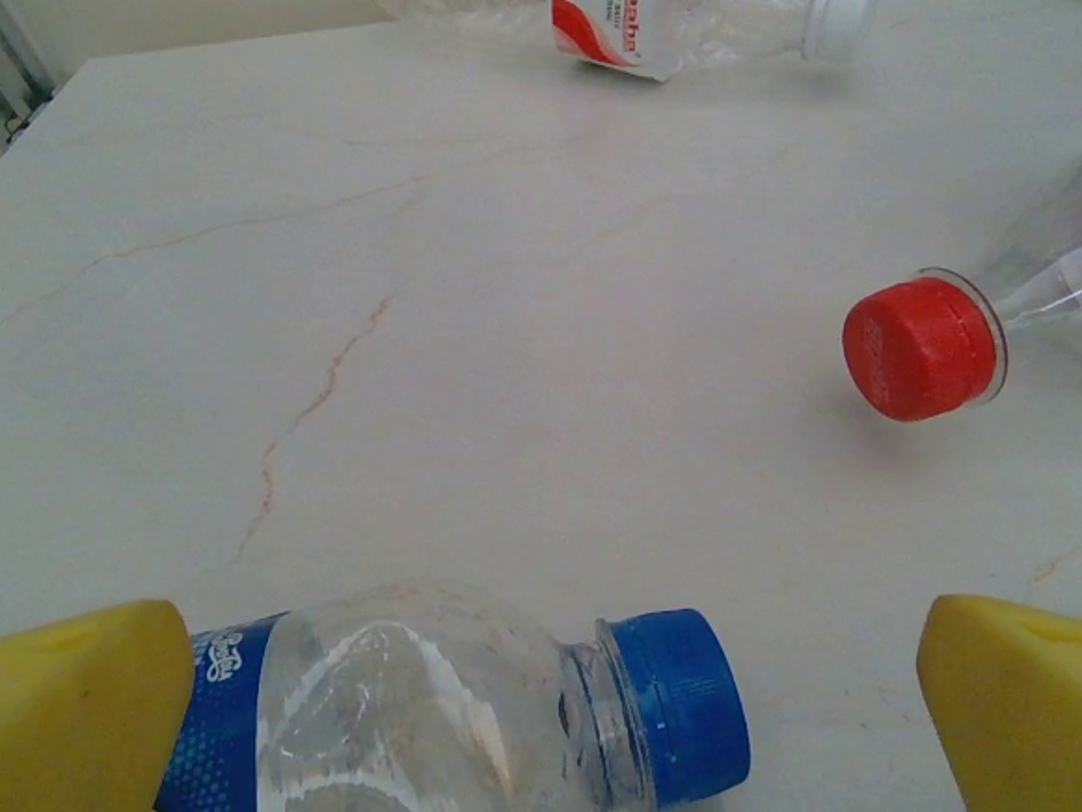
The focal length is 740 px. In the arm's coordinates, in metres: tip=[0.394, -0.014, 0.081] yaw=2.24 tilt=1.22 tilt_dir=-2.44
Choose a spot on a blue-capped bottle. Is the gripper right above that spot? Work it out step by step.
Blue-capped bottle: pixel (446, 701)
Spot straight below the gripper: (568, 709)
Error right in the image ≈ -0.017 m
Error up in the image ≈ -0.001 m
Image right, in the arm's axes = (cos(yaw), sin(yaw)) = (cos(2.24), sin(2.24)) = (-0.620, 0.784)
Image up, in the arm's axes = (-sin(yaw), cos(yaw)) = (-0.784, -0.620)
Move = error right × image right + error up × image up = -0.017 × (-0.620, 0.784) + (-0.001) × (-0.784, -0.620) = (0.011, -0.013) m
Target = tip + move = (0.394, -0.014) + (0.011, -0.013) = (0.405, -0.027) m
Distance to move = √(0.011² + (-0.013)²) = 0.017 m
Lined up (within 0.02 m)? 0.017 < 0.02, so yes
